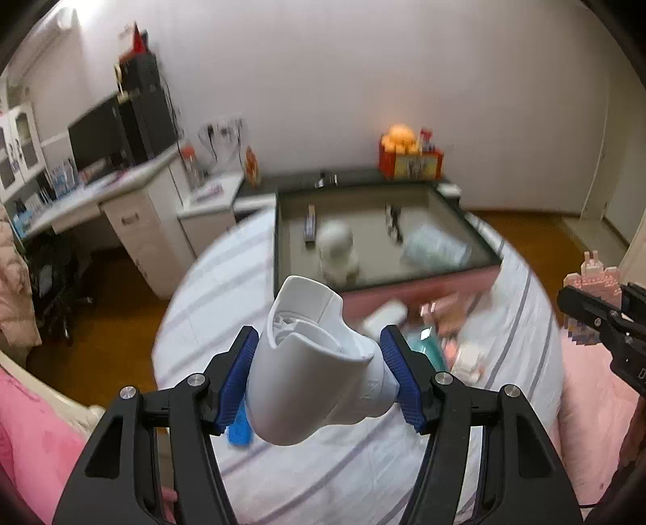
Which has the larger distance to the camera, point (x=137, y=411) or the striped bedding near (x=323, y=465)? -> The striped bedding near (x=323, y=465) is the farther one.
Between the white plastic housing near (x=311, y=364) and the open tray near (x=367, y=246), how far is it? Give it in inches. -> Somewhere around 12.2in.
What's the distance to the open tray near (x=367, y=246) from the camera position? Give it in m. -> That's 0.365m.
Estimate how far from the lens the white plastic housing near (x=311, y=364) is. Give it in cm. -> The white plastic housing near (x=311, y=364) sits about 7.1cm away.
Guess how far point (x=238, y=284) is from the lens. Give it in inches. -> 13.1in, roughly.
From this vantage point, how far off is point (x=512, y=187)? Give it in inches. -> Roughly 57.9in from the viewpoint.
